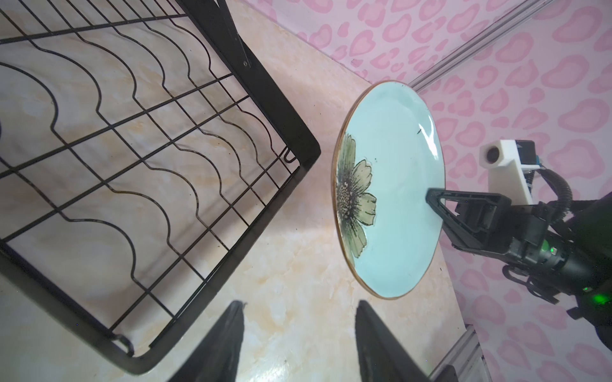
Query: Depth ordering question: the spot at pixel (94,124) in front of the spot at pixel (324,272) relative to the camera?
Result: yep
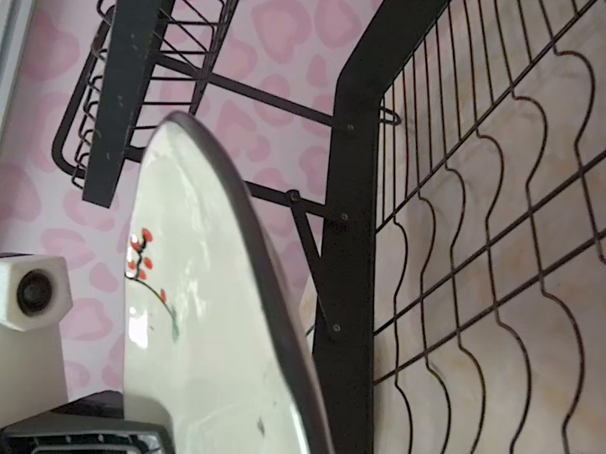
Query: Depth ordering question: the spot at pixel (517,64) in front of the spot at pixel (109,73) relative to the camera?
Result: nope
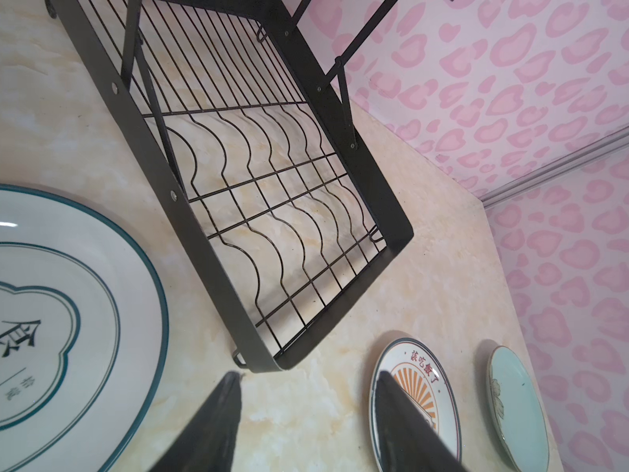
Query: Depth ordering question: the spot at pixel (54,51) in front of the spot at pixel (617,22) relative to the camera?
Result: yep
